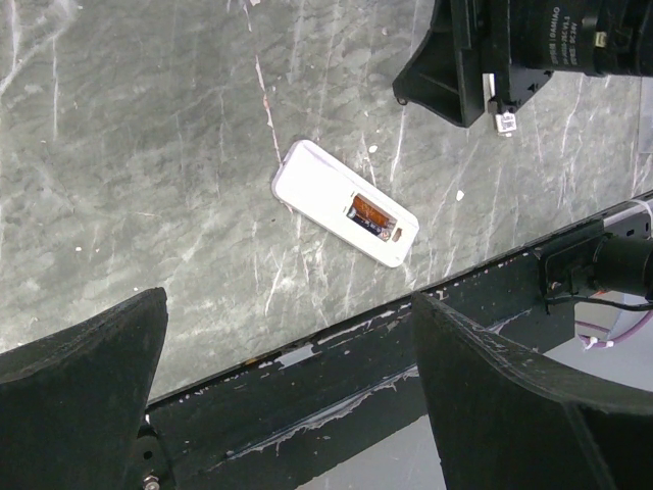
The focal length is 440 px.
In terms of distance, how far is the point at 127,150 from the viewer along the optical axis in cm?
28.0

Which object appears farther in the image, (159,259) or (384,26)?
(384,26)

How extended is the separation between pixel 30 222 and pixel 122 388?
202 mm

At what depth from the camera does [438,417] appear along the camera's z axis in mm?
119

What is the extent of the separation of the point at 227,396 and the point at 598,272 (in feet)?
1.392

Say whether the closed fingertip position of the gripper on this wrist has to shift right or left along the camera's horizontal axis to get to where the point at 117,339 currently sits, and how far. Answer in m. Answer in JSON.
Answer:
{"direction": "left", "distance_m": 0.039}

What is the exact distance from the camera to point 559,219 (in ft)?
1.625

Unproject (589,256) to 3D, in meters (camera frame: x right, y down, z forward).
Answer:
(0.293, 0.013, 0.504)

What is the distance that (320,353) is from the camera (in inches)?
14.53

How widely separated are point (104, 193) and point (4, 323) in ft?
0.327

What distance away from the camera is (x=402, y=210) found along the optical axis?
37.1 centimetres

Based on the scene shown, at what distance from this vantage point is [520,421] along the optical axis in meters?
0.074

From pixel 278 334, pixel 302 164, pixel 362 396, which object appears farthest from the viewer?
pixel 362 396

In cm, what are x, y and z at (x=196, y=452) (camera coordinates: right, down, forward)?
(-9.8, 15.7, 32.5)

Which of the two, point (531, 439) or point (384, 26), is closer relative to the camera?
point (531, 439)

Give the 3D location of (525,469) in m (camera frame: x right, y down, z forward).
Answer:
(0.033, 0.037, 0.073)

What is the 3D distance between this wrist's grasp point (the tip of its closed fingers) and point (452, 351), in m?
0.060

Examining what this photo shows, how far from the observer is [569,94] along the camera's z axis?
1.569 ft

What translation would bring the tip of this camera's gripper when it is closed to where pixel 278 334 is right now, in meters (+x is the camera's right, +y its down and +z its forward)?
(-0.025, 0.053, 0.200)

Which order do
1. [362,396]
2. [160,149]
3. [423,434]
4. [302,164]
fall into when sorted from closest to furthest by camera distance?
[160,149], [302,164], [362,396], [423,434]

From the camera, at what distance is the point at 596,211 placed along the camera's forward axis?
1.725ft

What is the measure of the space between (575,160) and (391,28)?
27.2 centimetres

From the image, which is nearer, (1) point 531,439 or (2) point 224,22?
(1) point 531,439

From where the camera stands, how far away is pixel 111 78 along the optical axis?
27.0cm

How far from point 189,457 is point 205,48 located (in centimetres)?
29.5

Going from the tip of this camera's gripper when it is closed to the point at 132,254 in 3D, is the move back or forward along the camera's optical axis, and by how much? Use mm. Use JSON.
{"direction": "forward", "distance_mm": 140}

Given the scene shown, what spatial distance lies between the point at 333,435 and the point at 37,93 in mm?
335
